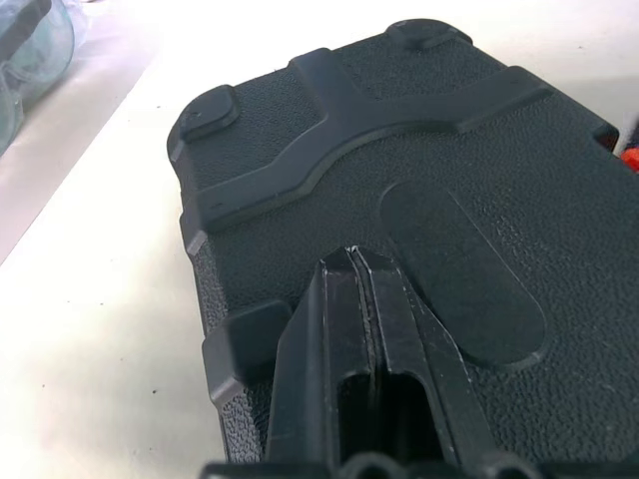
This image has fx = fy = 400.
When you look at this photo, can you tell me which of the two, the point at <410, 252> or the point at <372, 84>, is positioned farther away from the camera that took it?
the point at <372, 84>
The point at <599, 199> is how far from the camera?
roughly 10.6cm
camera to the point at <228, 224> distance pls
roughly 12.7cm
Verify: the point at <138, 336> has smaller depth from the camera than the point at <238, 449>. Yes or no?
no
